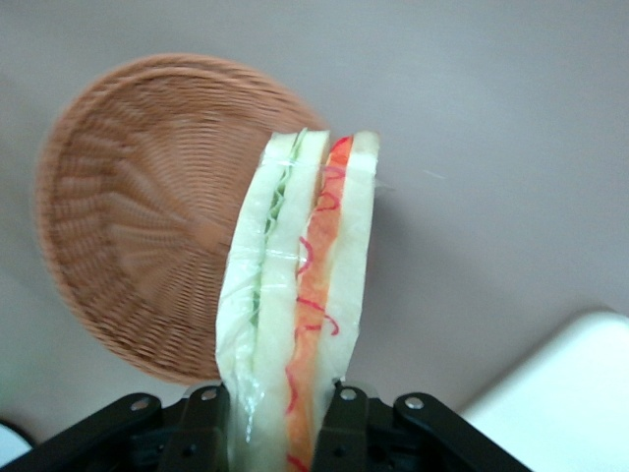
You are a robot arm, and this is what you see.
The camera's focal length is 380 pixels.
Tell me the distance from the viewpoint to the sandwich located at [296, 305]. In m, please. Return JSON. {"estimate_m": 0.125}
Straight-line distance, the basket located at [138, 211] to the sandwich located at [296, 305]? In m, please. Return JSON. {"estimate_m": 0.294}
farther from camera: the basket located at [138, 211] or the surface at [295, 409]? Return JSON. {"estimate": "basket located at [138, 211]"}
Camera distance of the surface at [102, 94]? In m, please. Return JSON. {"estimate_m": 0.296}
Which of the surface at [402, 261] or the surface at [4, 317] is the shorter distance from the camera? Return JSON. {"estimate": "surface at [402, 261]"}
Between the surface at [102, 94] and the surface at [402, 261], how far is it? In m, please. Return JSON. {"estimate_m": 0.286}
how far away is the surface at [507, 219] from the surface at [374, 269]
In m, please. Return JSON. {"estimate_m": 0.124}
